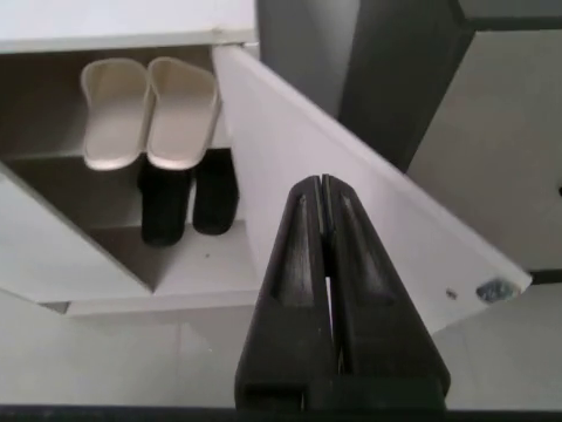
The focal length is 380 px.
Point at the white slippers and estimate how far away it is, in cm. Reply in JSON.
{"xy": [180, 117], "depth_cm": 51.6}
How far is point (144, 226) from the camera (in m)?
0.711
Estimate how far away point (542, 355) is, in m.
1.016
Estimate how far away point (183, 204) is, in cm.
74.1
